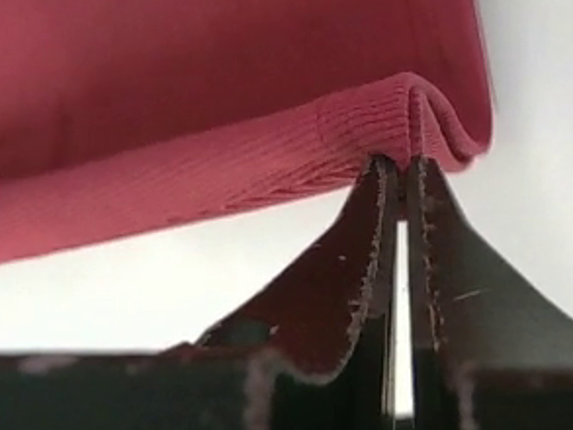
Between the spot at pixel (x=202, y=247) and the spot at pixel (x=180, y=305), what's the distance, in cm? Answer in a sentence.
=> A straight line from the spot at pixel (x=202, y=247) to the spot at pixel (x=180, y=305) would be 3.0 cm long.
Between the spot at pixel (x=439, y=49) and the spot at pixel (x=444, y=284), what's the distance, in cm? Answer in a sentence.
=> A straight line from the spot at pixel (x=439, y=49) to the spot at pixel (x=444, y=284) would be 12.5 cm long.
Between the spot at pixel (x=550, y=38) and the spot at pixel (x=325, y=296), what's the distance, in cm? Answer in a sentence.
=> A straight line from the spot at pixel (x=550, y=38) to the spot at pixel (x=325, y=296) would be 13.4 cm long.
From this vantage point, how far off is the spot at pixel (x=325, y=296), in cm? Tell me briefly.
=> The spot at pixel (x=325, y=296) sits 9.3 cm from the camera.
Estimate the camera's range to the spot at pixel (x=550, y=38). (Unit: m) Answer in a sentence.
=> In camera coordinates, the spot at pixel (x=550, y=38) has a depth of 0.193 m.
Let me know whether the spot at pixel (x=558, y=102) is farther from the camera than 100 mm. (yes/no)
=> Yes.
